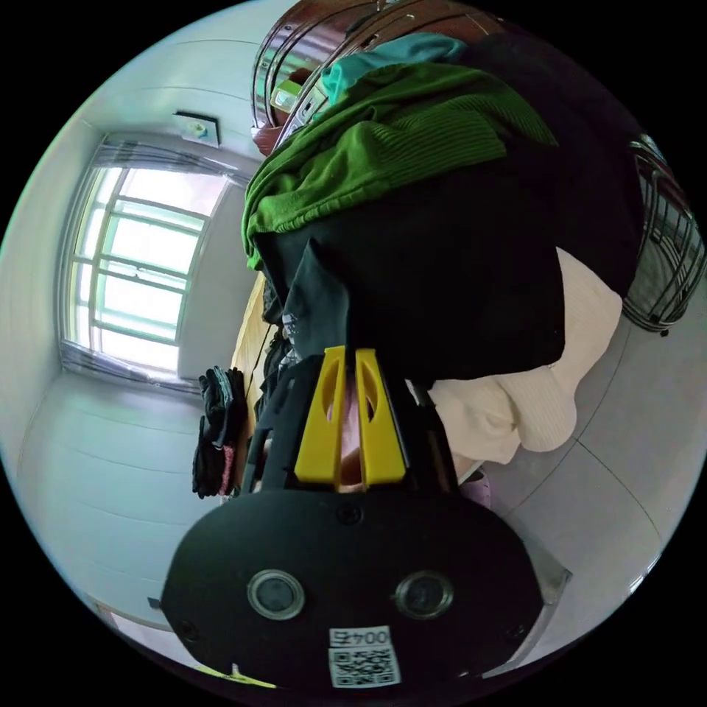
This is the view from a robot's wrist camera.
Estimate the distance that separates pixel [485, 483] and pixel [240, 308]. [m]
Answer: approximately 2.78 m
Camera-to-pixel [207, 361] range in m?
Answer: approximately 2.38 m
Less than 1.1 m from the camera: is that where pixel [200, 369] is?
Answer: no
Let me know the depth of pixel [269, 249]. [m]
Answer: approximately 0.30 m
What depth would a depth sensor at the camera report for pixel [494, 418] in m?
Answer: approximately 0.22 m
